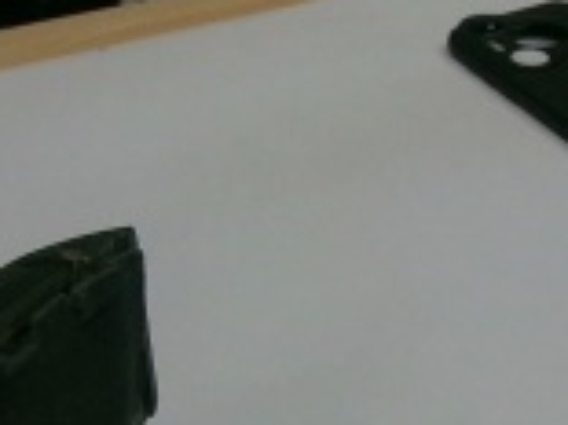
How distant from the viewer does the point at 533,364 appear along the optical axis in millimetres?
226

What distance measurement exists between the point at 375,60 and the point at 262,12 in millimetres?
124

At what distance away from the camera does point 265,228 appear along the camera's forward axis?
0.958 ft

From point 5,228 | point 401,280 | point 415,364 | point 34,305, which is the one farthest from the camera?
point 5,228

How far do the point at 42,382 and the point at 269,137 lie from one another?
0.269 m

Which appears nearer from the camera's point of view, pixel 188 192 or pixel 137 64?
pixel 188 192

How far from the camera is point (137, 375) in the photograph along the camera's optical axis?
0.092 meters

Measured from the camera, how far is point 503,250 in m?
0.267

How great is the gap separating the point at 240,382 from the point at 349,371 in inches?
1.25

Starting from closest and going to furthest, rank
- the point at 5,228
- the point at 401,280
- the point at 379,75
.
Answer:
the point at 401,280, the point at 5,228, the point at 379,75

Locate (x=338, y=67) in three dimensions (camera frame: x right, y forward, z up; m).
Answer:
(0.027, 0.383, 0.069)

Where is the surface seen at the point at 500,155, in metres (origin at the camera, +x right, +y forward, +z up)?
(0.087, 0.311, 0.023)

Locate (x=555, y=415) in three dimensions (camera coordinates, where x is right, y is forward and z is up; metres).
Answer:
(0.075, 0.211, -0.057)

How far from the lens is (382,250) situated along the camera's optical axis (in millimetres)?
275

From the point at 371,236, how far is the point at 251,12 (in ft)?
0.805

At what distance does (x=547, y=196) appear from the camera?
0.288m

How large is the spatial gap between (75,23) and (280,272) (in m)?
0.279

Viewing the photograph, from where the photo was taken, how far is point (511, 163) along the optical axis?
307 millimetres

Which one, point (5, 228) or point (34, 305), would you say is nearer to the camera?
point (34, 305)

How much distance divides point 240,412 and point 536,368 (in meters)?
0.086

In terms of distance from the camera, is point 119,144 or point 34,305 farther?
point 119,144

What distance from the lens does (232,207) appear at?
12.00 inches

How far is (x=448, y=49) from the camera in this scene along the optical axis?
1.268ft
